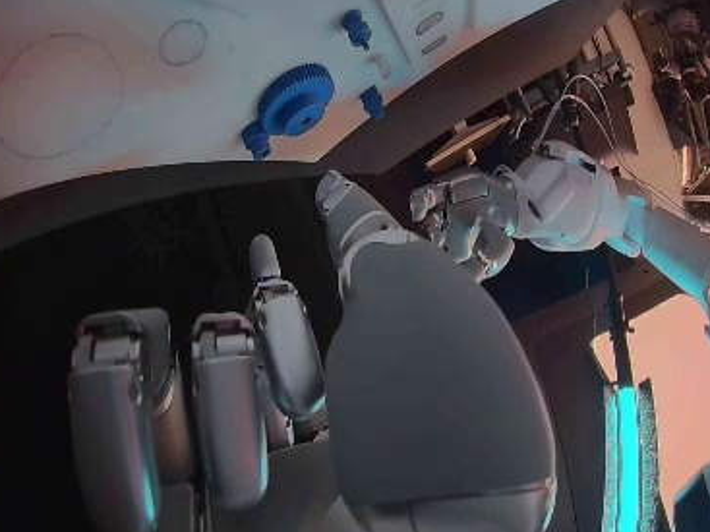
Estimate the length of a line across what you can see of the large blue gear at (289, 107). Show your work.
Real size ≈ 5.8 cm
Edge pixels: (266, 131), (326, 70)
Size in the image = √((326 - 266)² + (131 - 70)²) = 86 px
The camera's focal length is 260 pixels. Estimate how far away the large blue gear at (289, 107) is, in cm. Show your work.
Depth = focal length · real size / size in the image = 260 · 5.8 / 86 = 17.5 cm
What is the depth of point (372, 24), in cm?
14.4
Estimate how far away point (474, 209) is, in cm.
23.1
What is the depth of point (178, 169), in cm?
18.3
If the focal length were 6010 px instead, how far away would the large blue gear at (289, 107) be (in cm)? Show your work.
Depth = focal length · real size / size in the image = 6010 · 5.8 / 86 = 405.3 cm
